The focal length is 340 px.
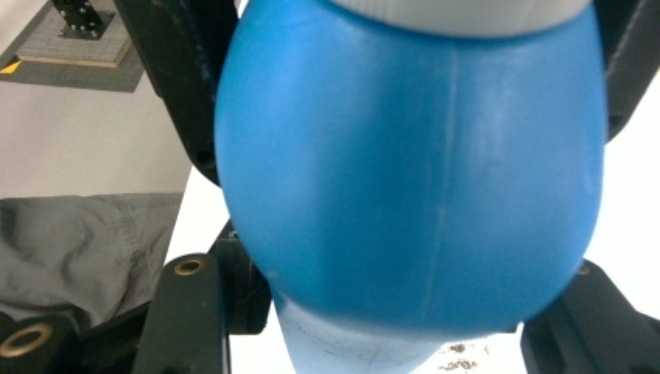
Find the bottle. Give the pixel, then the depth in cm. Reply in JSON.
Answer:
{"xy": [413, 194], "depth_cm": 4.8}

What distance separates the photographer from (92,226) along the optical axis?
0.400 meters

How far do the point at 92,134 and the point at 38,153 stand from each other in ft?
0.592

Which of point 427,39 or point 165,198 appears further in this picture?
point 165,198

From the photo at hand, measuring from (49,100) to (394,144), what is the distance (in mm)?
1636

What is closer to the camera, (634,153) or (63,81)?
(634,153)

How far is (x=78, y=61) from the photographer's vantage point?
1314 mm

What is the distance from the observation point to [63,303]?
1.225ft

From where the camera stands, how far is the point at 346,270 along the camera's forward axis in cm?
5.5

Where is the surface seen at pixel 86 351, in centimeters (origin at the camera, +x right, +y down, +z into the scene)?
(-4.6, 3.1, 6.4)

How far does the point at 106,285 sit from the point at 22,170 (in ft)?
3.516

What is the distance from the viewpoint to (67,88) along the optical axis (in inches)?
50.40

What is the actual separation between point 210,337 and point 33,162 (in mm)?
1454

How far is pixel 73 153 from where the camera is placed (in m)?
1.144

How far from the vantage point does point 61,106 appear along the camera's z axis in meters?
1.238

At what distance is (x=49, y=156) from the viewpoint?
113.9cm

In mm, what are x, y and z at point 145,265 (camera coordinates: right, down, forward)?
(-220, 94, 402)

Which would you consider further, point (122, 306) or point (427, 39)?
point (122, 306)
